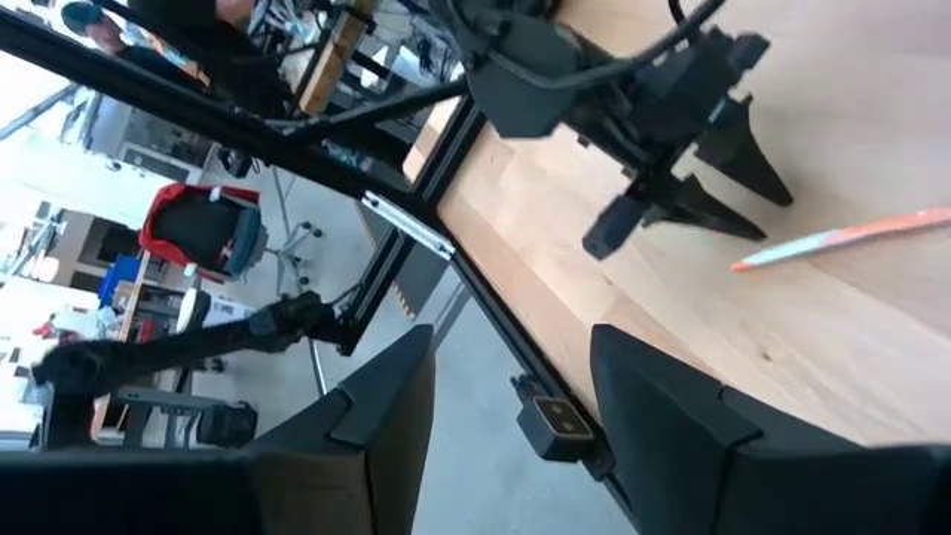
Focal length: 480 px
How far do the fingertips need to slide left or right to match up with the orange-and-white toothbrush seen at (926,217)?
right by 9.7 inches

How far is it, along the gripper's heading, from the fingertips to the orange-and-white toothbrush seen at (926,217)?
roughly 6.6 inches

